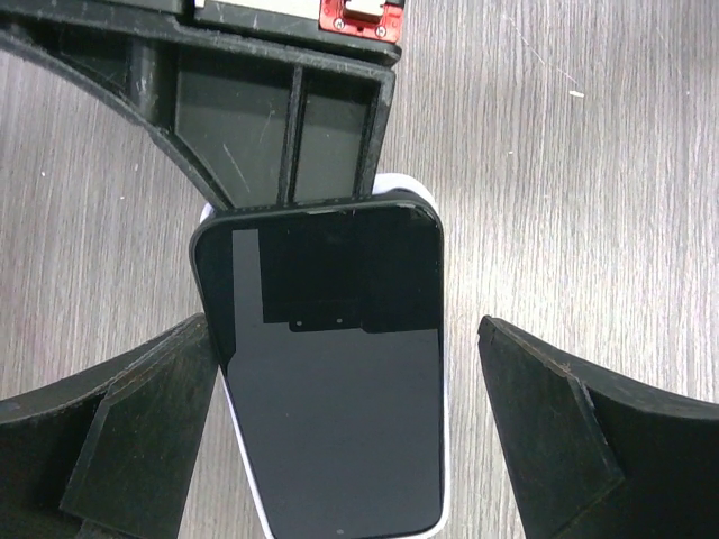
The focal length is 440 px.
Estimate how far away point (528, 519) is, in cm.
11.0
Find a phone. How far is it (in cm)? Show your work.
Pixel: (322, 302)
Edges: (221, 370), (444, 363)
Apparent span = sqrt((444 - 221)^2 + (370 - 363)^2) = 223 px
Physical span ≈ 6.8 cm
Distance from the camera = focal length * physical span / apparent span = 440 * 6.8 / 223 = 13.4 cm
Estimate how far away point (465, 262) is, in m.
0.264
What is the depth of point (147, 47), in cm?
10.5
